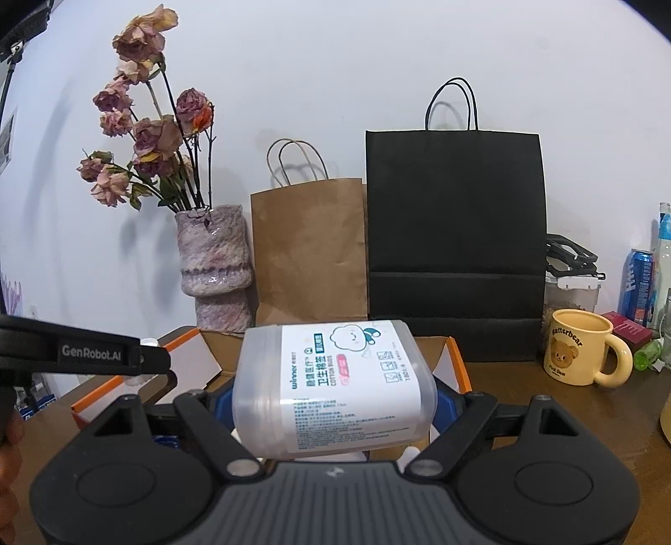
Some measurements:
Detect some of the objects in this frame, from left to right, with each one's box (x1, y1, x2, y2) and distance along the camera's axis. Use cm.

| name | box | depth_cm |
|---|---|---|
| open cardboard box | [72, 329, 471, 460] | 39.2 |
| dried rose | [77, 158, 104, 182] | 44.2 |
| dried rose | [91, 165, 129, 207] | 38.9 |
| dried rose | [93, 78, 133, 112] | 30.2 |
| dried rose | [100, 109, 133, 137] | 39.2 |
| dried rose | [133, 115, 183, 160] | 35.7 |
| dried rose | [133, 152, 174, 178] | 37.5 |
| dried rose | [176, 88, 212, 135] | 33.9 |
| clear plastic container | [232, 320, 437, 459] | 10.7 |
| brown paper bag | [251, 138, 368, 325] | 48.7 |
| black paper bag | [366, 78, 546, 361] | 38.3 |
| clear plastic container | [540, 272, 603, 352] | 35.3 |
| yellow mug | [544, 309, 633, 388] | 29.4 |

